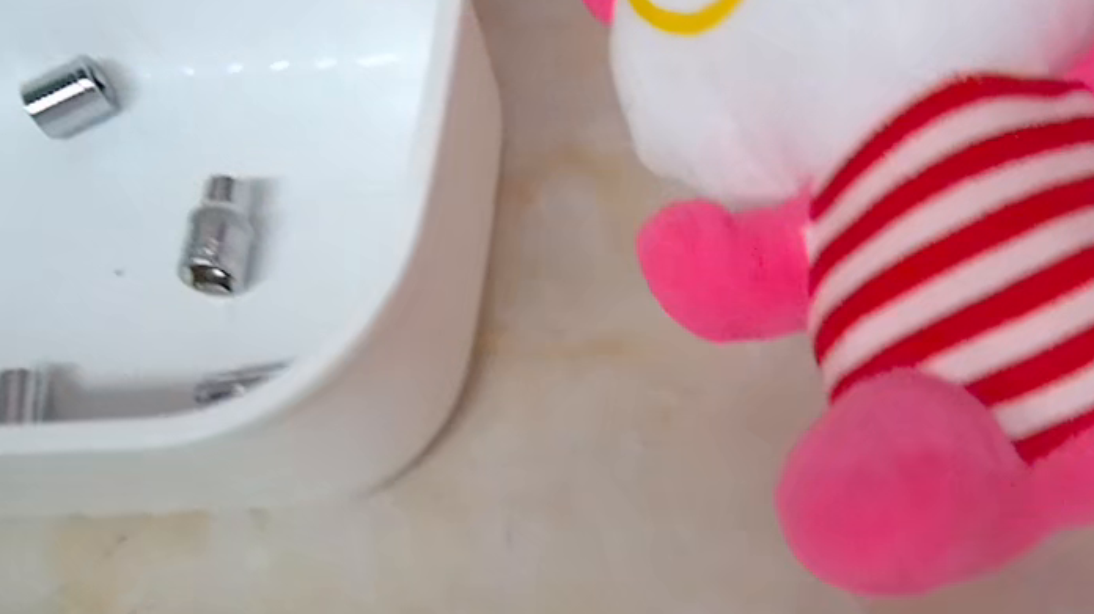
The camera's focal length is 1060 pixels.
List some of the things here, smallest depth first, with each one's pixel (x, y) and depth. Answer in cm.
1. silver metal socket: [217, 250], 29.7 cm
2. silver metal socket: [65, 101], 32.0 cm

